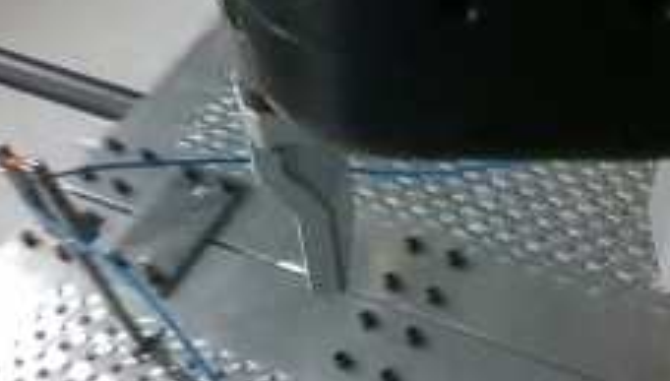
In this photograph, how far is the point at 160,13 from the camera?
1.942 metres

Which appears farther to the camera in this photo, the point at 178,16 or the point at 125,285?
the point at 178,16

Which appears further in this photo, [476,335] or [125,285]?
[125,285]

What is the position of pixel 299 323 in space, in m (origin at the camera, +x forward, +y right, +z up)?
(0.545, -0.021, -0.080)

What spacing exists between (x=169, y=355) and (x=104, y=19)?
5.030 ft

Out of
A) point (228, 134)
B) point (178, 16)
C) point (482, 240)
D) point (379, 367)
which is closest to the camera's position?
point (379, 367)

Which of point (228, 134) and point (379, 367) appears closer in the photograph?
point (379, 367)

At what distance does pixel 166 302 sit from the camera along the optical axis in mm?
573

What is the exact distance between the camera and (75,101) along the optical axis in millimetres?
767

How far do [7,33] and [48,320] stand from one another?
1545 millimetres

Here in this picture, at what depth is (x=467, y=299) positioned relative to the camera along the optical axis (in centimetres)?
53.5

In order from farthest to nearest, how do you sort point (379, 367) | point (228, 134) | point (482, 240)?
1. point (228, 134)
2. point (482, 240)
3. point (379, 367)

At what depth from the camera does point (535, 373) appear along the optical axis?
0.495m

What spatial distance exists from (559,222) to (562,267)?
0.035 m

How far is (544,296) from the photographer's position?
526 millimetres

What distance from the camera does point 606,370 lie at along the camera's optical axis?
488mm

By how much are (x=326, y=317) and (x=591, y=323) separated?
158 mm

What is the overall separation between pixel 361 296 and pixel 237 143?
0.167m

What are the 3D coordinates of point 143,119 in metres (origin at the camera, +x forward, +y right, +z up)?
(0.686, -0.140, 0.052)

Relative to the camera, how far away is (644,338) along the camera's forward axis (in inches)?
19.55

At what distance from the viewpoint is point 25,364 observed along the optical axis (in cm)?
56.1

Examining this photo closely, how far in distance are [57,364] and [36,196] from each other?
0.490ft

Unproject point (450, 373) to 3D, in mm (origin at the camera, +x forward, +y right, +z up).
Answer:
(505, 65, -104)
